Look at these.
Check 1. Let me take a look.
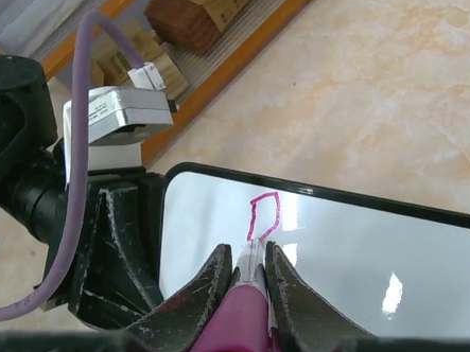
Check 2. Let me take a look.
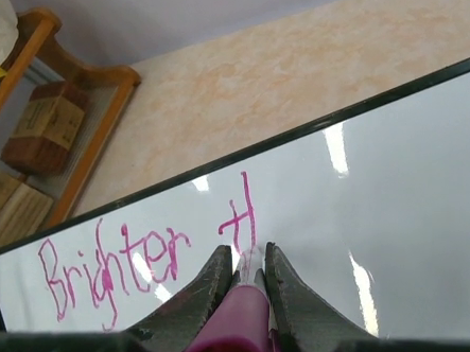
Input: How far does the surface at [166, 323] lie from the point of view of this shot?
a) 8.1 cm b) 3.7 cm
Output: a
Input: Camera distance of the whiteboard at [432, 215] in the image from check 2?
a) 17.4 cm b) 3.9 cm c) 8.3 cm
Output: a
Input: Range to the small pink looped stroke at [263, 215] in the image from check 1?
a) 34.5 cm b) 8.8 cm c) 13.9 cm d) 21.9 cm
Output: d
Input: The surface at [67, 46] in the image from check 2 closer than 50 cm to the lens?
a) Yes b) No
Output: b
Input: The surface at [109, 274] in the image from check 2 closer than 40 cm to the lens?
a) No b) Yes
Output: b
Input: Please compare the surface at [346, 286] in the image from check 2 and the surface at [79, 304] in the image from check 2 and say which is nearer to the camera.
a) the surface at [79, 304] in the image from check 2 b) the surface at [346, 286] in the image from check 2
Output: b
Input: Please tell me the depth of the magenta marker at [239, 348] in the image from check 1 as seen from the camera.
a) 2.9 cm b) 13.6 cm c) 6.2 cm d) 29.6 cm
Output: c
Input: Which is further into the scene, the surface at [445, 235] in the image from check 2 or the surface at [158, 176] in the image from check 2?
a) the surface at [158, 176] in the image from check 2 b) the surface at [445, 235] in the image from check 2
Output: a
